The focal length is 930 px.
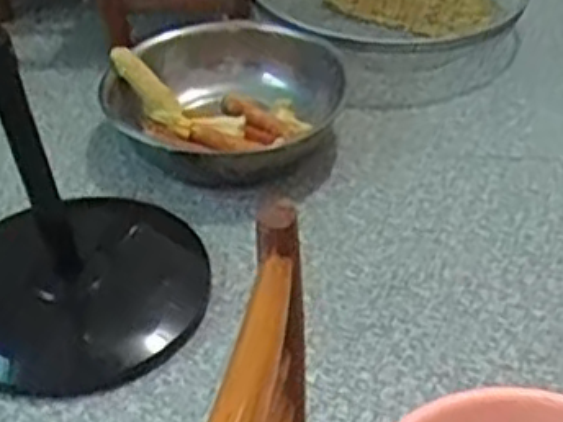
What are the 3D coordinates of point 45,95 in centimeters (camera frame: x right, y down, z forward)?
(-39.9, -19.4, 156.4)

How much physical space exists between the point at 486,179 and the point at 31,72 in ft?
2.65

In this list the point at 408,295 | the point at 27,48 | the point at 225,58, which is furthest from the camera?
the point at 27,48

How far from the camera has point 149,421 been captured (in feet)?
3.43

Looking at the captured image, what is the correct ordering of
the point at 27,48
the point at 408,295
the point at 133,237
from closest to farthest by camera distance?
the point at 408,295, the point at 133,237, the point at 27,48

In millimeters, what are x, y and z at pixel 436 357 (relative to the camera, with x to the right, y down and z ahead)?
(185, 176, 1109)

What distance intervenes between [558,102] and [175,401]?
81.6 cm

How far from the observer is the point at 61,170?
4.620 feet

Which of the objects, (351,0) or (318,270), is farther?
(351,0)

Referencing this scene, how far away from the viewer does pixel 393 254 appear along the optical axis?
4.086 ft

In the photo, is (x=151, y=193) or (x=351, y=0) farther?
(x=351, y=0)

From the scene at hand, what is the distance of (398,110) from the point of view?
149.3cm

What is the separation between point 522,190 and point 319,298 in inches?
14.45

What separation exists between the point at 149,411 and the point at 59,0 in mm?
951

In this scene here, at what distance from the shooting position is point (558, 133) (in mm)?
1439

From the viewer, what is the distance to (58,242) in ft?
3.85

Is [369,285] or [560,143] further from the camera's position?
[560,143]

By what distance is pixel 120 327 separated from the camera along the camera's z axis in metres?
1.32

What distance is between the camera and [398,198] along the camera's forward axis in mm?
1341

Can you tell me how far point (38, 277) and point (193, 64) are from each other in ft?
1.57

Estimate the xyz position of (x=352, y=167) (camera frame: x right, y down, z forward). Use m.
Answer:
(0.106, -0.064, 1.391)

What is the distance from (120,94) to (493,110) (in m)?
0.59

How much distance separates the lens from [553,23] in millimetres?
1687
